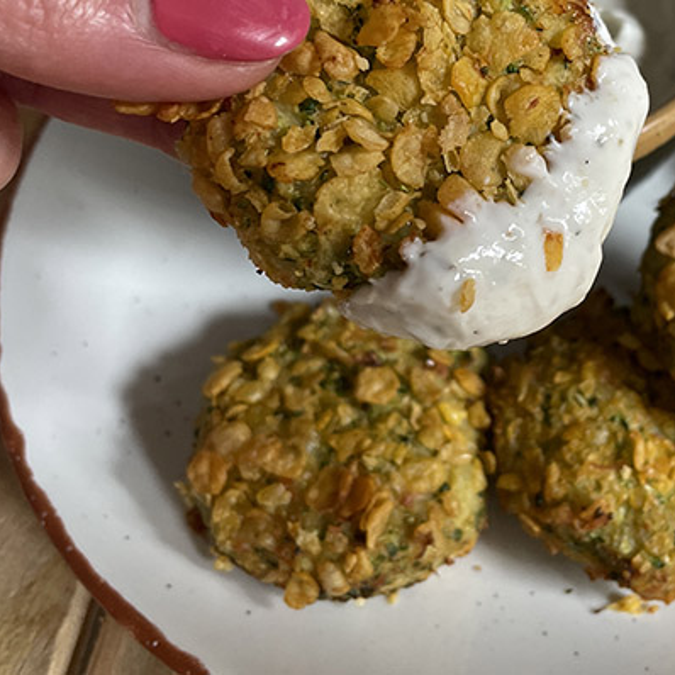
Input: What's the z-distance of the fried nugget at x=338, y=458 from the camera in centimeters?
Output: Its depth is about 27.4 cm.
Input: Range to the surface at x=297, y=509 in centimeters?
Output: It's about 27.4 cm away.
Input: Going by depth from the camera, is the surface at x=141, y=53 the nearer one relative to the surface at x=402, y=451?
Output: yes
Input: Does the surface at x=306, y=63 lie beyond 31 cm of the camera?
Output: no
